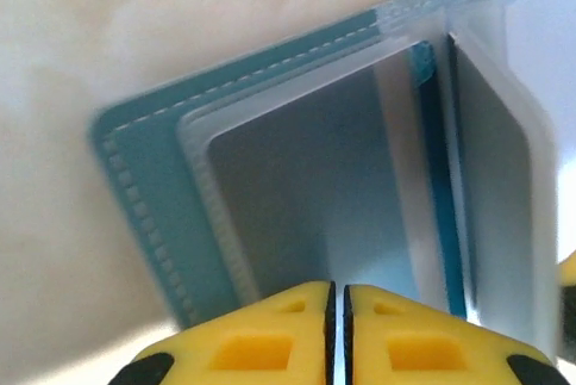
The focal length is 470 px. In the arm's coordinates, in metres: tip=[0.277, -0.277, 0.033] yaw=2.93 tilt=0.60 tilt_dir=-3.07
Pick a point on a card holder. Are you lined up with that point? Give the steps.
Card holder: at (394, 149)
Where the gripper would land if it went straight down: (310, 276)
Error right in the picture ~ 0.022 m
Error up in the picture ~ 0.026 m
Picture right, in the arm's axes = (cos(yaw), sin(yaw)) = (cos(2.93), sin(2.93)) = (-0.978, 0.210)
Picture up, in the arm's axes = (-sin(yaw), cos(yaw)) = (-0.210, -0.978)
Move = error right * picture right + error up * picture up = 0.022 * (-0.978, 0.210) + 0.026 * (-0.210, -0.978) = (-0.027, -0.021) m
Goal = tip + move = (0.277, -0.277) + (-0.027, -0.021) = (0.250, -0.298) m
Length of the move = sqrt((-0.027)**2 + (-0.021)**2) = 0.034 m
Lined up (within 0.02 m)? 0.034 >= 0.02, so no
